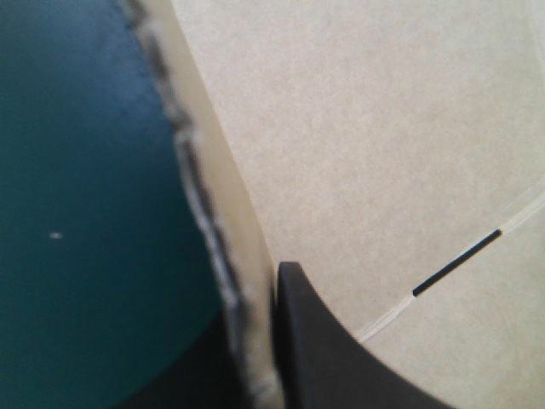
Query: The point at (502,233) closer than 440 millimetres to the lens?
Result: yes
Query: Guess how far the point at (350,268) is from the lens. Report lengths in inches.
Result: about 8.5 inches
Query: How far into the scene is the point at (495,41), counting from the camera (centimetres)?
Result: about 21.8 centimetres
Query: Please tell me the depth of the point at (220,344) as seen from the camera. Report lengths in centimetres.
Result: about 7.7 centimetres
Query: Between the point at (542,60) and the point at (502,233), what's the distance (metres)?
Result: about 0.093 metres
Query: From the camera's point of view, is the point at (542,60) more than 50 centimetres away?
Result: no
